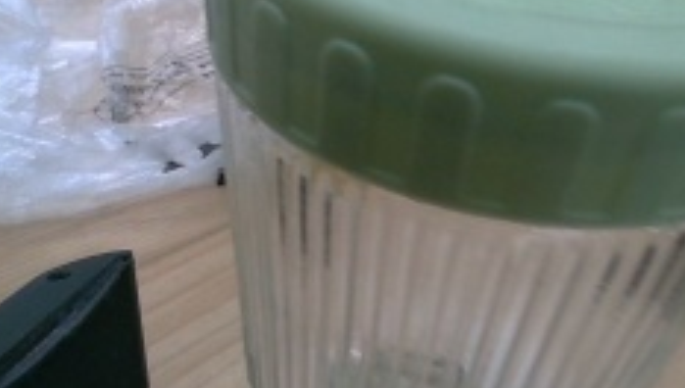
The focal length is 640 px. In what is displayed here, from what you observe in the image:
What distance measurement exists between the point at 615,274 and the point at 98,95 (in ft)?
0.832

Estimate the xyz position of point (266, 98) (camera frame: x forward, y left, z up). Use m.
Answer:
(0.067, 0.008, 0.010)

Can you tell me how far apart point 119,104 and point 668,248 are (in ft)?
0.820

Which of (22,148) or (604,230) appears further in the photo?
(22,148)

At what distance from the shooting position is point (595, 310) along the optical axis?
0.070 meters

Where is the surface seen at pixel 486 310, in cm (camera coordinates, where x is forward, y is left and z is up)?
(7.1, -1.6, -1.3)

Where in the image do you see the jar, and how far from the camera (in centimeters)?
(471,324), 7.3 centimeters

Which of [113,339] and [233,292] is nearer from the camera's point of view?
[113,339]

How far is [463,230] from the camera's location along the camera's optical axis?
0.208ft

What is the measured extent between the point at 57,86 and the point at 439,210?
254 millimetres

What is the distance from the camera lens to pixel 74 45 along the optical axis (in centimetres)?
30.0

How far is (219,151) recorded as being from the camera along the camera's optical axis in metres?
0.230

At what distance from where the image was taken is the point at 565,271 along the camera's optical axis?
0.065m

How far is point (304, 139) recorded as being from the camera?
6.6 cm

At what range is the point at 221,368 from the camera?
0.186 meters

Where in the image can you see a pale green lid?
(545, 16)

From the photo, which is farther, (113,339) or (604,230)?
(113,339)

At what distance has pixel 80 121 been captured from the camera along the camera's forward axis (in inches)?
10.54

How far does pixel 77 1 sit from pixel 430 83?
319 mm
